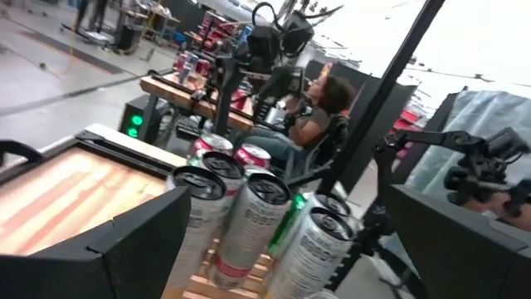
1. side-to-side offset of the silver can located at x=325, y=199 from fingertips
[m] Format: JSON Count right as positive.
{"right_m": 0.063}
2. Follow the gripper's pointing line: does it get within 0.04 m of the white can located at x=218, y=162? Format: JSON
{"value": false}
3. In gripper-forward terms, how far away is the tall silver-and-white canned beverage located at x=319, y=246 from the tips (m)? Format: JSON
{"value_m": 0.126}
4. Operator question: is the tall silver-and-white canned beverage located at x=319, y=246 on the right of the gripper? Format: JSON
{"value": true}
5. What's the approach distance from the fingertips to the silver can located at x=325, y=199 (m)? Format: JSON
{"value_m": 0.203}
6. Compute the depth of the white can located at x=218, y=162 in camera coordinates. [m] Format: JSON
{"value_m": 0.305}
